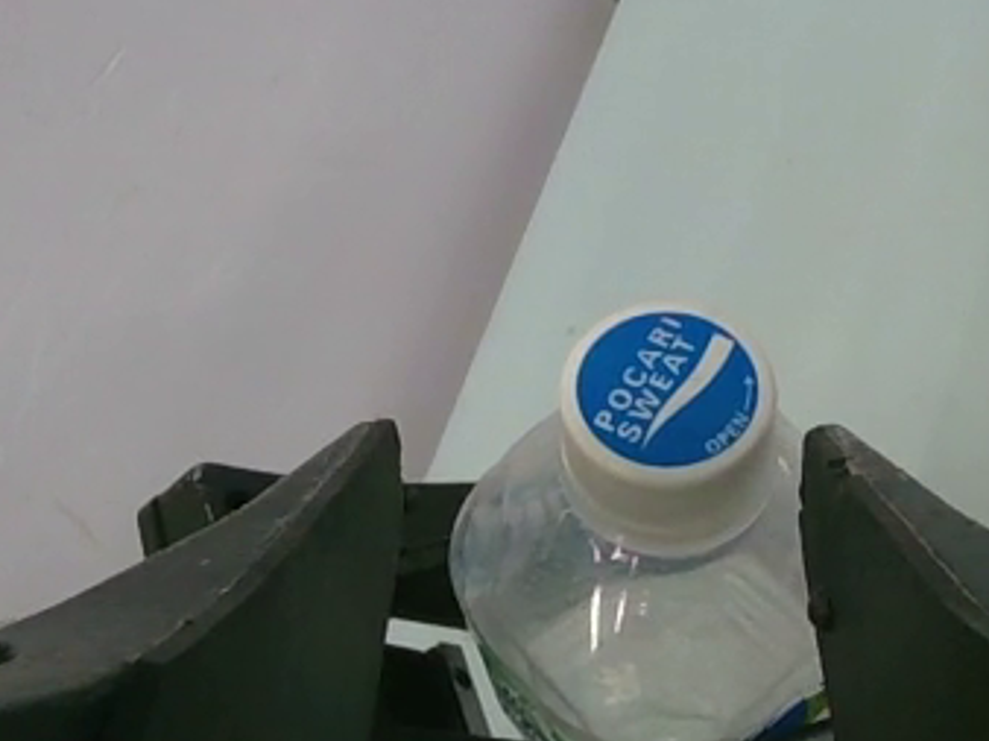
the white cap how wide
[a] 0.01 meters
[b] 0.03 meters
[b]
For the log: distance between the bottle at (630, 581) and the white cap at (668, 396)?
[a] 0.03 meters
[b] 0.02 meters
[a]
